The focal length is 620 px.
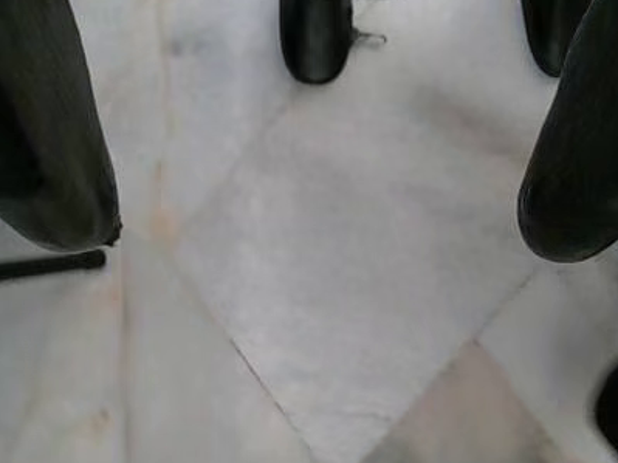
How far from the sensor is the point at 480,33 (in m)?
0.64

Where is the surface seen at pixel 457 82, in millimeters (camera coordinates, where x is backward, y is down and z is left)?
(-646, -151, -152)

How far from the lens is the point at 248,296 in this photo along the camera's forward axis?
0.65 metres

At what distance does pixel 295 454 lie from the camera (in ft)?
2.19

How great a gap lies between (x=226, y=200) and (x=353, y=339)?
0.657ft

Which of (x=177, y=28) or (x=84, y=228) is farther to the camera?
(x=177, y=28)

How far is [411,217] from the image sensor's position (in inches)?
25.72

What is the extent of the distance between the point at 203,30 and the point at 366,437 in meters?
0.46

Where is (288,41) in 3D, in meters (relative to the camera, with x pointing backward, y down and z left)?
(-0.600, -0.178, 0.019)

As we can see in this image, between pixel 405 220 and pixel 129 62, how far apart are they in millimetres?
319

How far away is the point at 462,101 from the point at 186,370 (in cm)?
40.4

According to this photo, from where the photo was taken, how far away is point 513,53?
2.124ft

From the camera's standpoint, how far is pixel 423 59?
64.4 cm

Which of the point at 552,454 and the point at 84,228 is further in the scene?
the point at 552,454

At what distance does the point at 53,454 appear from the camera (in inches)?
25.67

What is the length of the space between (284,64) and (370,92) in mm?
92

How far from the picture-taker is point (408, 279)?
659 mm

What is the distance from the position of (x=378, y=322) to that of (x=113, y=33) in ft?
1.30

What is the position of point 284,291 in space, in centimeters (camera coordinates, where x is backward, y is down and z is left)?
(-65.3, 6.5, 2.6)

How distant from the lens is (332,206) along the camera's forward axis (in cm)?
64.8

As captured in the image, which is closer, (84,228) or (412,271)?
(84,228)
